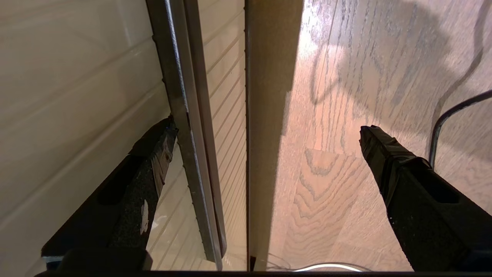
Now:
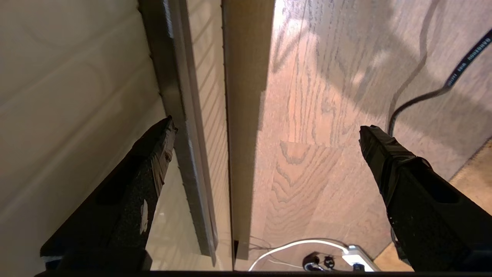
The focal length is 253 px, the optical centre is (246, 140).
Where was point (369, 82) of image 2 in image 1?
[410, 83]
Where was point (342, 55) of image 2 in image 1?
[378, 52]
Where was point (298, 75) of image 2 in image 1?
[328, 74]
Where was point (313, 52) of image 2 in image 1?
[345, 48]
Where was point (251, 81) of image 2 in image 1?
[276, 80]
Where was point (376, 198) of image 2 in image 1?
hidden
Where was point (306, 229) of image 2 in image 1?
[331, 251]
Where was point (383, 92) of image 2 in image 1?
[426, 95]
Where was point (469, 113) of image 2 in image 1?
out of view
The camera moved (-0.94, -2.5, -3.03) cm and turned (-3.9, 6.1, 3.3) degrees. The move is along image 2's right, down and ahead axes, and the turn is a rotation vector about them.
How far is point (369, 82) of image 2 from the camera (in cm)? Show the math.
In image 1: (410, 83)
Lens distortion: small
With the camera's turn undone = (410, 83) rotated by (3.9, -6.1, -3.3) degrees = (373, 60)
Shift in y = 60 − 82 = -22 px
Pixels from centre = 60 − 140 = -80 px
Depth = (focal length × move down − pixels from centre × move ahead) ÷ shift = (253 × (-2.5) − (-80) × (-3.03)) ÷ (-22) = (-632.5 − 242.4) ÷ (-22) = -874.9 ÷ (-22) = 39.8 cm
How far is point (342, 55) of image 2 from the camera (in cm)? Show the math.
In image 1: (378, 52)
Lens distortion: small
With the camera's turn undone = (378, 52) rotated by (3.9, -6.1, -3.3) degrees = (343, 30)
Shift in y = 30 − 55 = -25 px
Pixels from centre = 30 − 140 = -110 px
Depth = (focal length × move down − pixels from centre × move ahead) ÷ shift = (253 × (-2.5) − (-110) × (-3.03)) ÷ (-25) = (-632.5 − 333.3) ÷ (-25) = -965.8 ÷ (-25) = 38.6 cm
